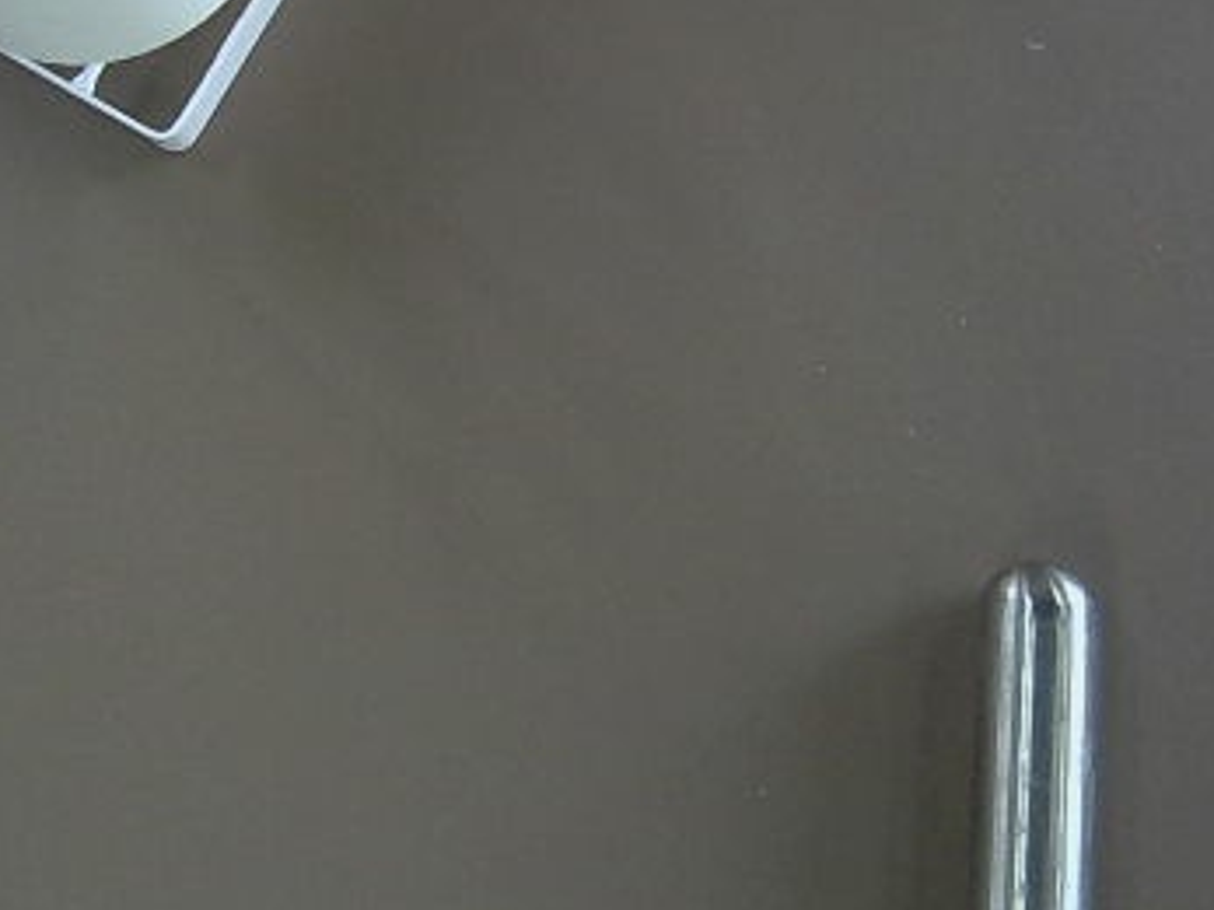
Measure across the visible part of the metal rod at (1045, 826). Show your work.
Real span: about 2.2 cm
Endpoints: (982, 824), (1091, 828)
Span in pixels = sqrt((1091 - 982)^2 + (828 - 824)^2) = 109 px
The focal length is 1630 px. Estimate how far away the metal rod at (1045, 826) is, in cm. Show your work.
Depth = focal length * real span / span in pixels = 1630 * 2.2 / 109 = 32.9 cm
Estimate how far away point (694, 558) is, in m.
0.37
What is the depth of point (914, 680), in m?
0.36
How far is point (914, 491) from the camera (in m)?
0.37
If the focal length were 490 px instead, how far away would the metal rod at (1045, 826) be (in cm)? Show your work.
Depth = focal length * real span / span in pixels = 490 * 2.2 / 109 = 9.9 cm
